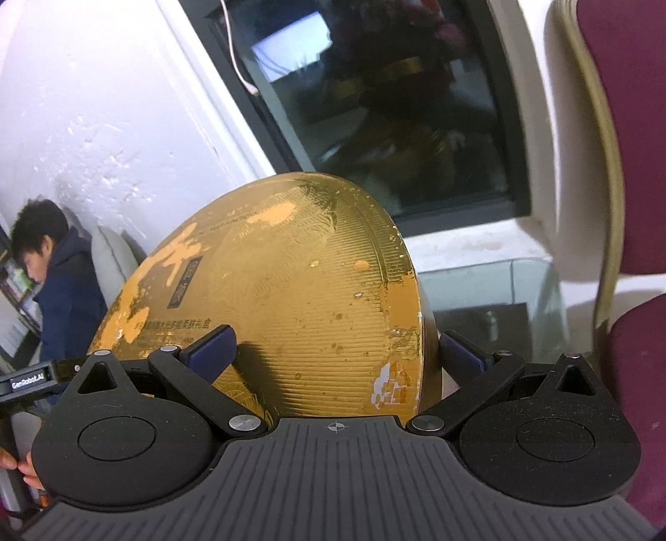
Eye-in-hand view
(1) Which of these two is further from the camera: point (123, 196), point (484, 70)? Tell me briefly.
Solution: It would be point (123, 196).
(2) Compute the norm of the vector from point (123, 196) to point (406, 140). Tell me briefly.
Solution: About 68.3 cm.
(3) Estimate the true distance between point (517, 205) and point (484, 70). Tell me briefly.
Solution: Roughly 28.0 cm in a straight line.
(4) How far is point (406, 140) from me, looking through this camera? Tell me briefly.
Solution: The camera is 52.5 cm from point (406, 140).
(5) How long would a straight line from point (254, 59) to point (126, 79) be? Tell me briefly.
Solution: It comes to 26.3 cm.
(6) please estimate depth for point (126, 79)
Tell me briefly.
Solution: 40.9 cm from the camera.
